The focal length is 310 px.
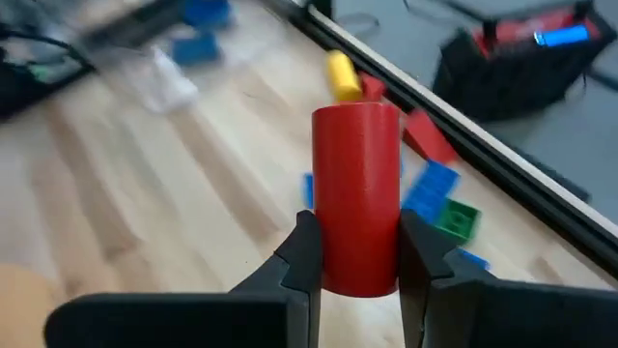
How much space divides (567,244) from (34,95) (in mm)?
658

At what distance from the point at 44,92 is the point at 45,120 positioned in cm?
4.6

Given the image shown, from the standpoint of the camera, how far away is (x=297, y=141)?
0.362 m

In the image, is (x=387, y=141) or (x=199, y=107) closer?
(x=387, y=141)

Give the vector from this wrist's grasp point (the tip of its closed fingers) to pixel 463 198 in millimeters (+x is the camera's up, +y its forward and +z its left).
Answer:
(-5, 201, -139)

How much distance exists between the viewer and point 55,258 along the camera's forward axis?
1.061 ft

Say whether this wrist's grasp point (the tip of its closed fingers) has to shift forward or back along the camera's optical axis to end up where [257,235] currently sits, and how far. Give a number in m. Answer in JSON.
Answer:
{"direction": "forward", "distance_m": 0.205}

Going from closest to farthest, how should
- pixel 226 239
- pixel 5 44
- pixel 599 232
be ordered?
1. pixel 226 239
2. pixel 599 232
3. pixel 5 44

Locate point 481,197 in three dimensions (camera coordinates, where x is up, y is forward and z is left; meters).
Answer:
(-0.022, 0.309, -0.167)

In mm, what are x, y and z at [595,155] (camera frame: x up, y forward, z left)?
(79, 1218, -1112)

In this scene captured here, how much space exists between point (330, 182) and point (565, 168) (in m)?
1.478

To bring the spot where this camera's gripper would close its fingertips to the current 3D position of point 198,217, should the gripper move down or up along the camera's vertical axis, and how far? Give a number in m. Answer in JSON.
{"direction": "down", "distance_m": 0.026}

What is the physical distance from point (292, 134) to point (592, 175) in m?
1.362

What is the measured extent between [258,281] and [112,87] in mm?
483

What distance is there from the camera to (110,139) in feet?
1.285

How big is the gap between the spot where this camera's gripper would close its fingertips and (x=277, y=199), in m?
0.226

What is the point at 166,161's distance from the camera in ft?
1.204

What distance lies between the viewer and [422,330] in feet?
0.233

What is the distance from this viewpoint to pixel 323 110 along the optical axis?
0.324 ft

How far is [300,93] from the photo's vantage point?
396 millimetres

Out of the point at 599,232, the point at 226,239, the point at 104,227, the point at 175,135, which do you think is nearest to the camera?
the point at 226,239

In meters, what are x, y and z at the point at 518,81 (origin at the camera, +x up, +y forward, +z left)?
(0.335, 1.106, -0.732)

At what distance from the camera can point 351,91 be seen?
0.356m

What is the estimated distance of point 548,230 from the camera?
287mm

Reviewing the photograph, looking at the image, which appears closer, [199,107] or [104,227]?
[104,227]

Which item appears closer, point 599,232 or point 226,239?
point 226,239

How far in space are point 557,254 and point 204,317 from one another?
0.336 m
